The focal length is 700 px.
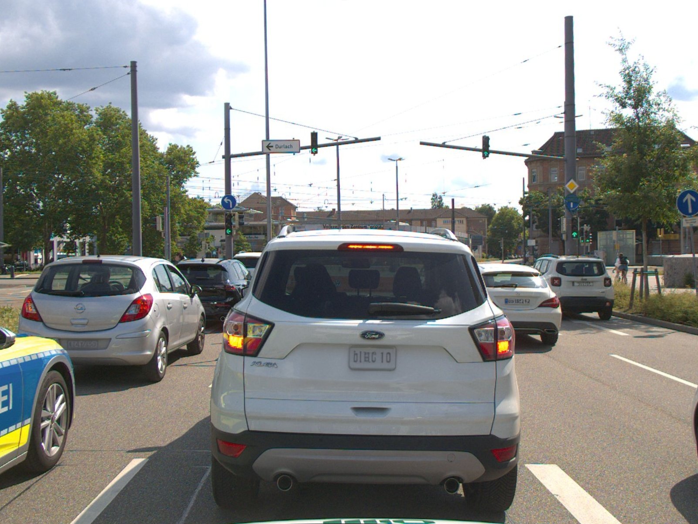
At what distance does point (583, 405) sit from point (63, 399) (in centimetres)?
524

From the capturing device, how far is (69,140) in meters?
77.3

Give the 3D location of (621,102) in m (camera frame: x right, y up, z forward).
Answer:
(7.80, 4.34, 20.25)

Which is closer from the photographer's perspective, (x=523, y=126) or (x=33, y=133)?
(x=523, y=126)

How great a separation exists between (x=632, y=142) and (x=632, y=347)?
9070mm

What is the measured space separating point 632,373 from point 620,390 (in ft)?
4.37

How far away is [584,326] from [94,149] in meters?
71.2

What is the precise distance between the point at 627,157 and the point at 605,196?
4.96 ft

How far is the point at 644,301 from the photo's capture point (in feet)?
63.2

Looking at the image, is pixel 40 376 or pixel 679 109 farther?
pixel 679 109

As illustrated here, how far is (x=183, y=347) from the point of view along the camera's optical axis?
392 inches

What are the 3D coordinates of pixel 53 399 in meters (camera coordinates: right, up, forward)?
(-2.07, -0.91, 4.91)

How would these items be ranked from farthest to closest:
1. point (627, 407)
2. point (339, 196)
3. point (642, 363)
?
point (339, 196), point (642, 363), point (627, 407)

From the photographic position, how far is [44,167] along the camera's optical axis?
79165 millimetres

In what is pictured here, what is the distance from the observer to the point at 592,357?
37.3 feet

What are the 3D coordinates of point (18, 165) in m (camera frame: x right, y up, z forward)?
(-37.22, 10.30, 78.80)

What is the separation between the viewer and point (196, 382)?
27.4 ft

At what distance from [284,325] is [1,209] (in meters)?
78.7

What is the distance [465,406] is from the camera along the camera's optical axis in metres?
3.57

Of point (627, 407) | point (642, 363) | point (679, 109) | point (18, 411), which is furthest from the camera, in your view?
point (679, 109)

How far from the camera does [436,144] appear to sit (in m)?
28.3

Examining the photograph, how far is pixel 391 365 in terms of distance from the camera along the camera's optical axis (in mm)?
3673

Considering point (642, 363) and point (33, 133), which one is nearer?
point (642, 363)
